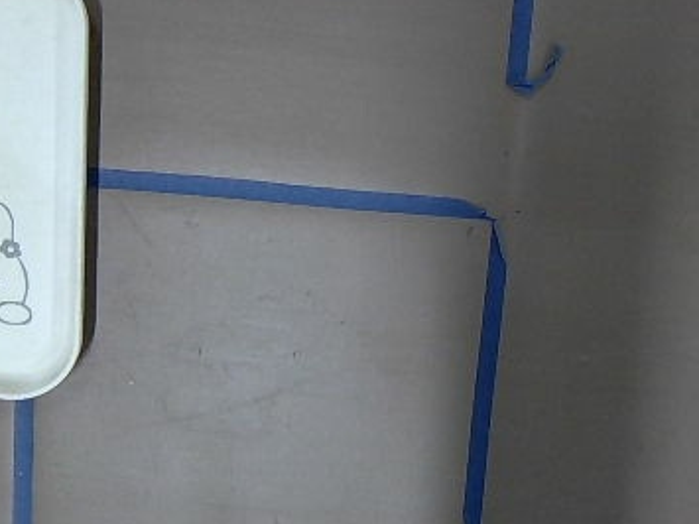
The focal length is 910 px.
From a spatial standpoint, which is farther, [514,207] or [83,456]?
[83,456]

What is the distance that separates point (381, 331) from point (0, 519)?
0.23 metres

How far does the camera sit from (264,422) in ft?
1.62

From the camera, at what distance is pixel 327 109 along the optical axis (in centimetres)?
46.1

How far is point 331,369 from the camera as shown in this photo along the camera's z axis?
486 millimetres

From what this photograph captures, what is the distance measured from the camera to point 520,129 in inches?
17.89

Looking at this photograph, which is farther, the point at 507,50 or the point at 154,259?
the point at 154,259

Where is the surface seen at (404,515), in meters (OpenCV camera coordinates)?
(0.030, 0.137, 0.498)

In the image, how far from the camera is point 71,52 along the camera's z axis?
0.46 meters

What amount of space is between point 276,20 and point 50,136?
5.01 inches

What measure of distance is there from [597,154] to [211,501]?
0.904 ft

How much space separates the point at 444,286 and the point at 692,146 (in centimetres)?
14.6

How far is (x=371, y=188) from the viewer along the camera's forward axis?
46.7 centimetres

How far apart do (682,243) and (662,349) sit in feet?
0.19

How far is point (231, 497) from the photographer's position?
50.4cm

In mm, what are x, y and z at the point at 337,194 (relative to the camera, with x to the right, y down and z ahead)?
(-6, -35, 468)

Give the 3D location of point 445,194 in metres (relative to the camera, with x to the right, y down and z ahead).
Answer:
(0.049, -0.035, 0.464)

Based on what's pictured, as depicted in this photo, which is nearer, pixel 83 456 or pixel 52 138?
pixel 52 138

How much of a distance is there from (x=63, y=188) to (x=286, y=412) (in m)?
0.16

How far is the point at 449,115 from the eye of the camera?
45.6 cm

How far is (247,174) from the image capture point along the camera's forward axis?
0.47 meters
